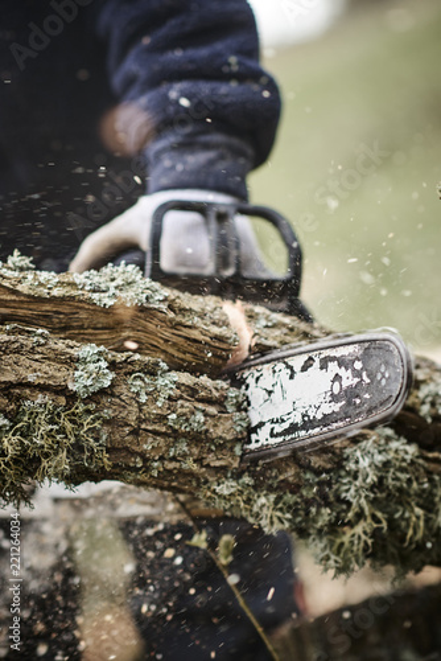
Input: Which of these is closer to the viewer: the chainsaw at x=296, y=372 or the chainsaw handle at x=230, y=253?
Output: The chainsaw.
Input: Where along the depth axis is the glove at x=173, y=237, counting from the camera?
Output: Approximately 0.538 metres.
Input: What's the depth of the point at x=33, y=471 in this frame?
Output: Approximately 0.392 metres.
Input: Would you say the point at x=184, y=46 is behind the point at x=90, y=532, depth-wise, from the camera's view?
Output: Yes.
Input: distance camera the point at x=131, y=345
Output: Approximately 0.414 metres.
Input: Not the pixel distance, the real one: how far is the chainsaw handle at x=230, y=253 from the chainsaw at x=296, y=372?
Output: Approximately 0.127 metres.
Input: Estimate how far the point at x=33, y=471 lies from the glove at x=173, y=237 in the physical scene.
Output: Approximately 0.242 metres.
